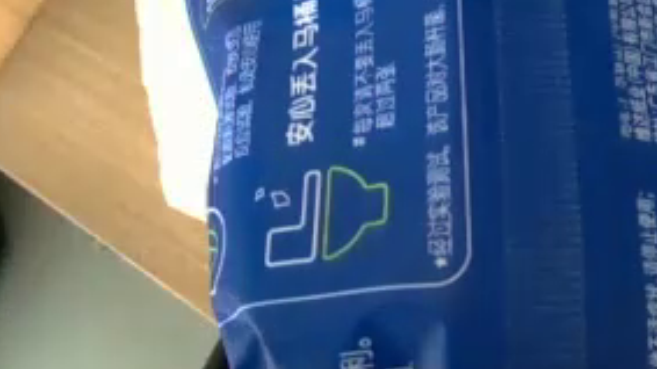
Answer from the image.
The distance from the camera to the point at <59, 363> is 1.52 m.
In this photo, of the point at <33, 216> and the point at <145, 149>, the more distant one is the point at <33, 216>.
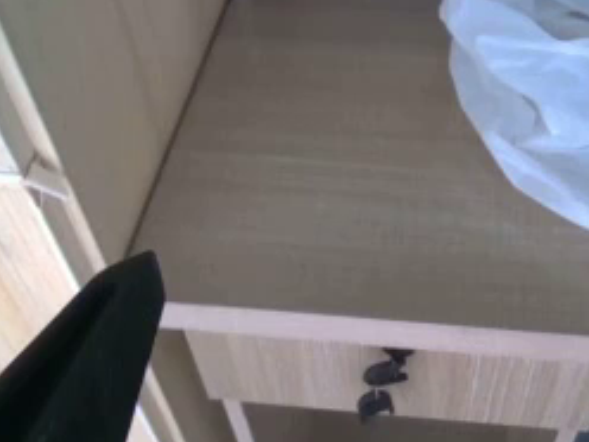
The distance from the camera to the point at <547, 226> is 0.50 m.
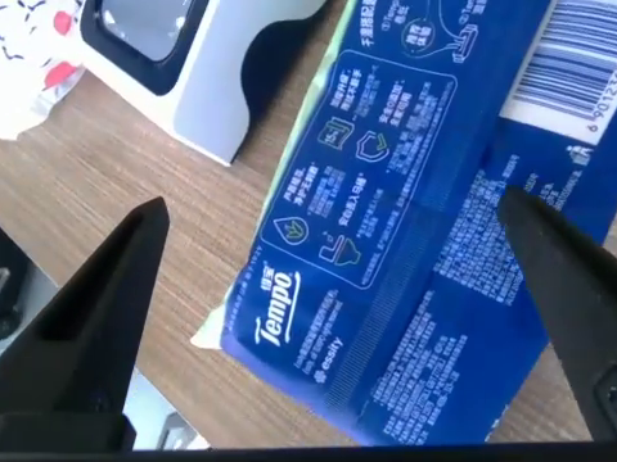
The distance from the camera to the point at <550, 117> is 0.12 m.
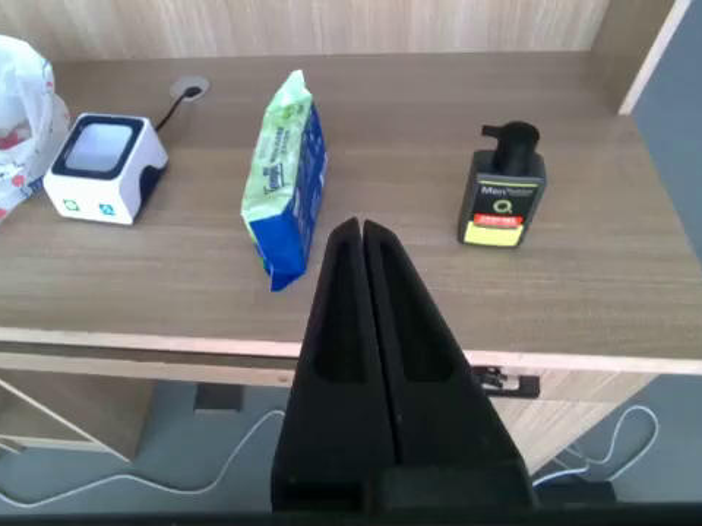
The distance from the camera to the point at <490, 53> is 0.72 m.
